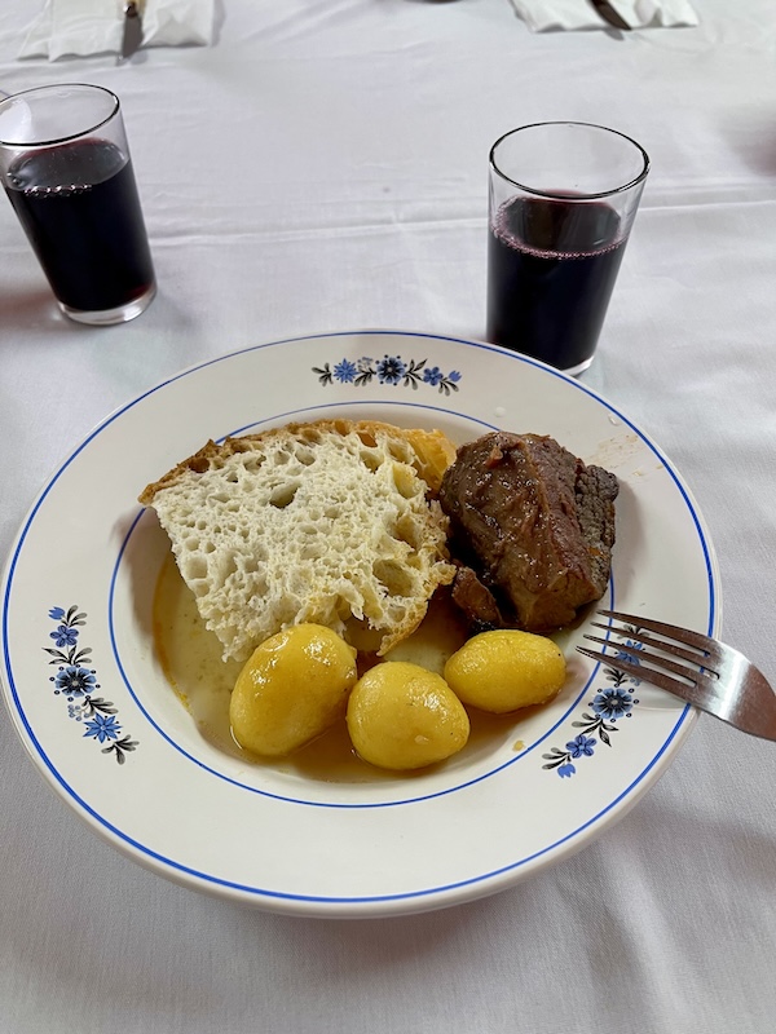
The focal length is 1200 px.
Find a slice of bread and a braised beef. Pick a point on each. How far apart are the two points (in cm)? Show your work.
Slice of bread: pixel (311, 529), depth: about 41.7 cm
Braised beef: pixel (528, 530), depth: about 39.4 cm
Offset across the image: about 7.3 cm
Depth offset = 41.7 - 39.4 = 2.3 cm
Total distance = sqrt(offset across the image^2 + depth offset^2) = sqrt(7.3^2 + 2.3^2) = 7.7 cm
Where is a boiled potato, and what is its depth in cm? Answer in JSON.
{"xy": [291, 689], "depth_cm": 36.4}
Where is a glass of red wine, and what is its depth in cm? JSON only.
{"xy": [559, 235], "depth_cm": 45.9}
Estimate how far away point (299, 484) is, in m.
0.430
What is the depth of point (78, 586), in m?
0.396
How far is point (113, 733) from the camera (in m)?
0.356
